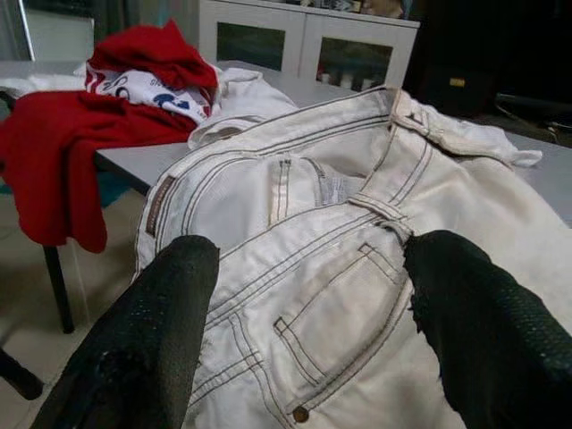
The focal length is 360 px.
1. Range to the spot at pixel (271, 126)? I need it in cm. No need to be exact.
39 cm.
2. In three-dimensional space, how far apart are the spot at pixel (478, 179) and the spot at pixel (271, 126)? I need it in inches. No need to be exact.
About 8 in, straight-line.
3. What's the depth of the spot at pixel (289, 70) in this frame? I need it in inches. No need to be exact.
Estimated at 53 in.
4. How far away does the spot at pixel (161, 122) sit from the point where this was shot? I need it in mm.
That's 473 mm.
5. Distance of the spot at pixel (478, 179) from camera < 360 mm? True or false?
True
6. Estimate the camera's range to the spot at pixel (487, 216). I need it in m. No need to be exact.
0.23 m from the camera.
